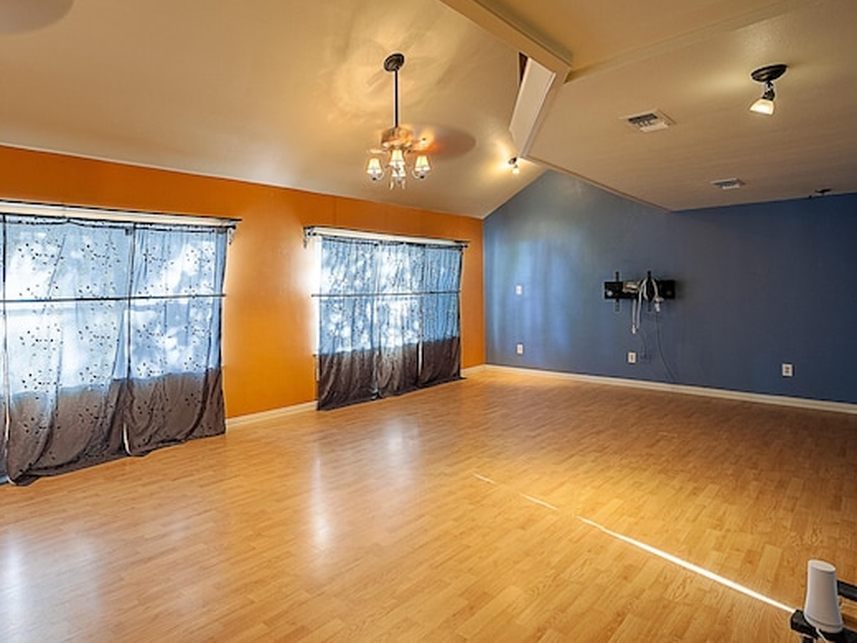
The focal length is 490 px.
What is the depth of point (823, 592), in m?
1.538
